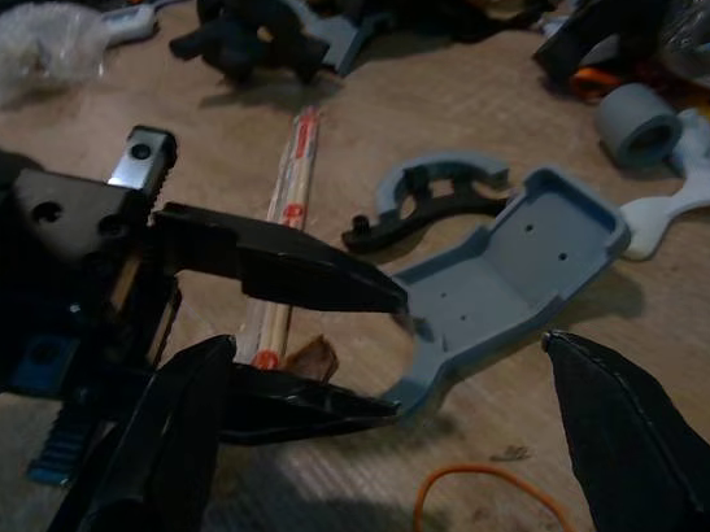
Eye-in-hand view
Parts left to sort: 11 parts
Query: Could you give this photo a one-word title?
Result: Workbench
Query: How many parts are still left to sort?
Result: 11 parts are left
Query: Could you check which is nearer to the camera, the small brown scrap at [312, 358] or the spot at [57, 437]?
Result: That would be the spot at [57, 437].
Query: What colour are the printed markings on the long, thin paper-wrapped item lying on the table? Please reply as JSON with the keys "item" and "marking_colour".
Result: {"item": "long paper-wrapped item", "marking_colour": "red"}
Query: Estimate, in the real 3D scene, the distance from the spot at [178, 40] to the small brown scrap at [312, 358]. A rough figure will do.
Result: Just about 0.30 m.
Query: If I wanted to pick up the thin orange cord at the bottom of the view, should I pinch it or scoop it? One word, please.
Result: Pinch
